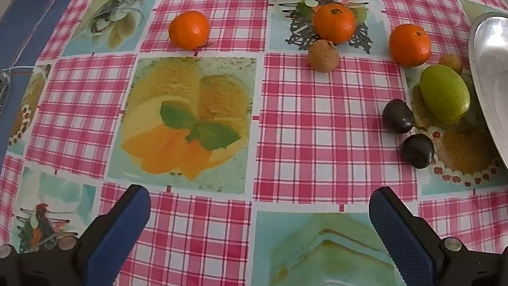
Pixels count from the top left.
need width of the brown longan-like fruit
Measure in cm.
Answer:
My estimate is 2.5 centimeters.
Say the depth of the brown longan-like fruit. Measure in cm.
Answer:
Approximately 19.4 centimeters.
